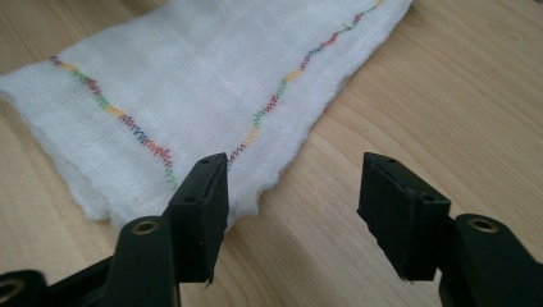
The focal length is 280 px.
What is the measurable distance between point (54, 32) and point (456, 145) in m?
0.266

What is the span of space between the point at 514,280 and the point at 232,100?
0.456 ft

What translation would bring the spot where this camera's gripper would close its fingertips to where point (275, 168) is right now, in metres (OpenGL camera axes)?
(-0.006, -0.001, -0.030)

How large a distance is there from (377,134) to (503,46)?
0.522 ft

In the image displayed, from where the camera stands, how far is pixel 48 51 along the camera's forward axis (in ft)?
0.556

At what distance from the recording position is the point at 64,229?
12.5 cm

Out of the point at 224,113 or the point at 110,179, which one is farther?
the point at 224,113

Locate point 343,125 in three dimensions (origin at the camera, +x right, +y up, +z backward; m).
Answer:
(0.045, 0.017, -0.171)

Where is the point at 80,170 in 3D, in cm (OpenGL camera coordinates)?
(-8.2, -0.8, -11.8)

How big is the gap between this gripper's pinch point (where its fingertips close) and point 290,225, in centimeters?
4.0

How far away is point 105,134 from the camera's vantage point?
0.126m

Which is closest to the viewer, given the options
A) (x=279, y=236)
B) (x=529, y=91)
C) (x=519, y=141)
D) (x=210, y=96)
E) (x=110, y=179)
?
(x=110, y=179)

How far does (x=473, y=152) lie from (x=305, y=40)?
0.131 m

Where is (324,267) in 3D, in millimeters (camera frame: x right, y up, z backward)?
(26, -55, -132)

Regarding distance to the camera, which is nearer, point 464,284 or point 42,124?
point 464,284

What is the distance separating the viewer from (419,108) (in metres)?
0.186

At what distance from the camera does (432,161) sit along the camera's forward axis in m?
0.167

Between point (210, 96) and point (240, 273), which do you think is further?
point (210, 96)

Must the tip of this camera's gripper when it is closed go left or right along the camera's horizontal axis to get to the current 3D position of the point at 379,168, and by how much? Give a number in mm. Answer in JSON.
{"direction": "right", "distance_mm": 25}

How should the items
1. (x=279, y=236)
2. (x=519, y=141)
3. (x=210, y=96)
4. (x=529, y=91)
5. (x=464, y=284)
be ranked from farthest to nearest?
(x=529, y=91), (x=519, y=141), (x=210, y=96), (x=279, y=236), (x=464, y=284)

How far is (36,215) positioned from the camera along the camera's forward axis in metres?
0.127

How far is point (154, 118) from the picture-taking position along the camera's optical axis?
0.139 m

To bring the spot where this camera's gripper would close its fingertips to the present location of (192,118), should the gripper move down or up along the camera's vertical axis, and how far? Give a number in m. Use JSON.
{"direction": "up", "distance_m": 0.025}

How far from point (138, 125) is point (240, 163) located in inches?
2.05

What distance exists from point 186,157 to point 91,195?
0.140ft

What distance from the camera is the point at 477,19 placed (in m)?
0.241

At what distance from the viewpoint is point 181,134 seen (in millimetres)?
137
